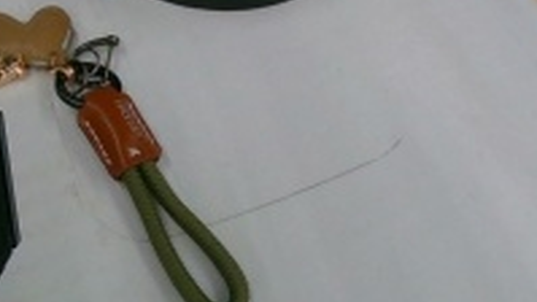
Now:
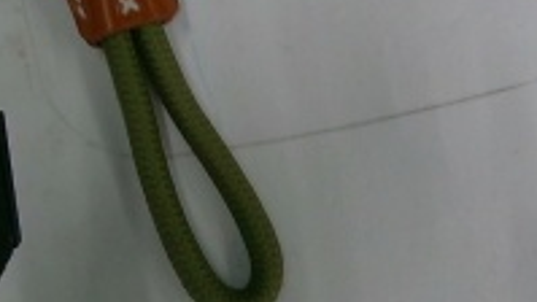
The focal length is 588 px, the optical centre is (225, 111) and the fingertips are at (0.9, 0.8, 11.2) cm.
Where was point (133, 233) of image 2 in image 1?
[154, 285]
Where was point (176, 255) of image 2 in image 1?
[181, 288]
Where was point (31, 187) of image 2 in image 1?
[87, 266]
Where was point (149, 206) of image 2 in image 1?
[162, 263]
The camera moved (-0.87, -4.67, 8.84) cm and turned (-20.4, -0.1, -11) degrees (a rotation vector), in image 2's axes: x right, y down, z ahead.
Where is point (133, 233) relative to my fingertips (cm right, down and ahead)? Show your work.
Match in image 1: (154, 285)
Lens distortion: small
Corrected for the turn = (154, 285) rotated by (20.4, 0.1, 11) degrees = (147, 56)
Parallax in y = 56 - 233 = -177 px
Pixels from centre = 56 - 111 = -55 px
Depth = (focal length · move down - pixels from centre · move ahead) / parallax = (588 · (-4.67) - (-55) · 8.84) / (-177) = (-2745.96 - (-486.2)) / (-177) = -2259.76 / (-177) = 12.8 cm
Right of the camera = (x - centre x) · depth / focal length = (133 - 225) · 12.8 / 588 = -2.0 cm
Down from the camera = (y - centre y) · depth / focal length = (233 - 111) · 12.8 / 588 = 2.7 cm
From the fingertips = (right, down, depth) - fingertips = (-2.0, 2.7, 12.8) - (0.9, 0.8, 11.2) = (-2.9, 1.9, 1.6) cm
Between the fingers? no
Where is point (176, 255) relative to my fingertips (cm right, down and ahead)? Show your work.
Match in image 1: (181, 288)
Lens distortion: small
Corrected for the turn = (181, 288) rotated by (20.4, 0.1, 11) degrees = (172, 64)
Parallax in y = 64 - 255 = -191 px
Pixels from centre = 64 - 111 = -47 px
Depth = (focal length · move down - pixels from centre · move ahead) / parallax = (588 · (-4.67) - (-47) · 8.84) / (-191) = (-2745.96 - (-415.48)) / (-191) = -2330.48 / (-191) = 12.2 cm
Right of the camera = (x - centre x) · depth / focal length = (176 - 225) · 12.2 / 588 = -1.0 cm
Down from the camera = (y - centre y) · depth / focal length = (255 - 111) · 12.2 / 588 = 3.0 cm
From the fingertips = (right, down, depth) - fingertips = (-1.0, 3.0, 12.2) - (0.9, 0.8, 11.2) = (-1.9, 2.2, 1.0) cm
Between the fingers? no
